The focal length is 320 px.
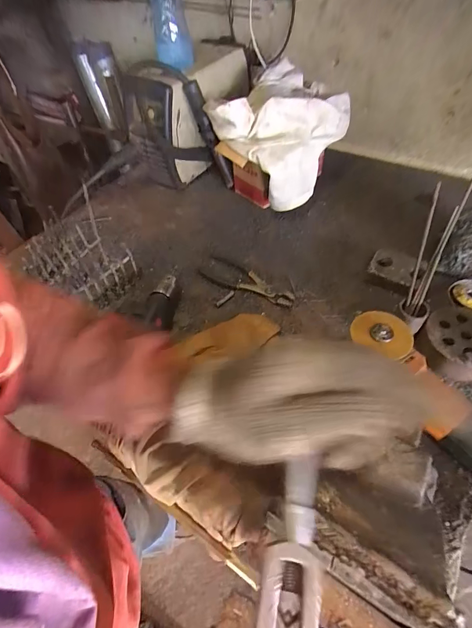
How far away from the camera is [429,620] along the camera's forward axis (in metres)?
0.180

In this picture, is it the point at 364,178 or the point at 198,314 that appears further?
the point at 364,178

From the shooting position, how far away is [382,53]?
2.260ft

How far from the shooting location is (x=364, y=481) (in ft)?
0.811

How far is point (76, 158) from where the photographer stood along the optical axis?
1213 mm

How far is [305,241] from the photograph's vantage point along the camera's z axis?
68.6 cm

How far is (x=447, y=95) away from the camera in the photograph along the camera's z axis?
68.2 centimetres

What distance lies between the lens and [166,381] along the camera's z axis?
249mm

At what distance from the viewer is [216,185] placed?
803 millimetres

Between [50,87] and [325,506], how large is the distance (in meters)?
1.473

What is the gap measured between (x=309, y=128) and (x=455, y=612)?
0.693 meters

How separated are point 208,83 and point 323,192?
33.5cm

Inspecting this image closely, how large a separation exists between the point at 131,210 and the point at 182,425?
0.663 metres

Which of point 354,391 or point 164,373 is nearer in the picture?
point 354,391

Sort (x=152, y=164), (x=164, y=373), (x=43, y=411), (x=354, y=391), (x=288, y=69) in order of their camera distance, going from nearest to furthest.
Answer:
(x=354, y=391)
(x=164, y=373)
(x=43, y=411)
(x=288, y=69)
(x=152, y=164)

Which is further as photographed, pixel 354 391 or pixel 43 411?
pixel 43 411

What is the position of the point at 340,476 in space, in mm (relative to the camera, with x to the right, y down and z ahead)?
(82, 127, 252)

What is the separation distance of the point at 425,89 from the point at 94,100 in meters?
0.937

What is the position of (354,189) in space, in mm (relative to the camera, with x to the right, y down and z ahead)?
(266, -280, 725)

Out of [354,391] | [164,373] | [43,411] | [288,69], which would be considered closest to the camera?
[354,391]

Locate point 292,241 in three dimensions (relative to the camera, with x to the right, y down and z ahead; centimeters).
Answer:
(12.1, -15.4, 68.8)

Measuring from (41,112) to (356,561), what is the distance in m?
1.470

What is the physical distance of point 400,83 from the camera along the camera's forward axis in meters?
0.722
